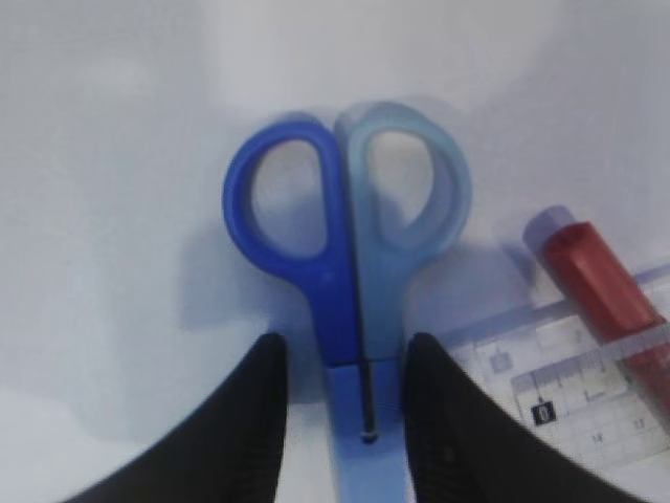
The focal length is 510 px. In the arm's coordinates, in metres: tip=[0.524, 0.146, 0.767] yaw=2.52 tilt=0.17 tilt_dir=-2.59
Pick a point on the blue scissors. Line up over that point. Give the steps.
Blue scissors: at (352, 283)
Where the gripper would land: (344, 370)
Error right in the image: about 0.001 m
Error up in the image: about 0.023 m
Image right, in the arm's axes = (cos(yaw), sin(yaw)) = (cos(2.52), sin(2.52)) = (-0.813, 0.582)
Image up, in the arm's axes = (-sin(yaw), cos(yaw)) = (-0.582, -0.813)
Move = error right * image right + error up * image up = 0.001 * (-0.813, 0.582) + 0.023 * (-0.582, -0.813) = (-0.014, -0.018) m
Goal = tip + move = (0.524, 0.146) + (-0.014, -0.018) = (0.510, 0.128) m
Length of the move = sqrt((-0.014)^2 + (-0.018)^2) = 0.023 m
Lined up to begin with (within 0.02 m)? 0.023 >= 0.02, so no
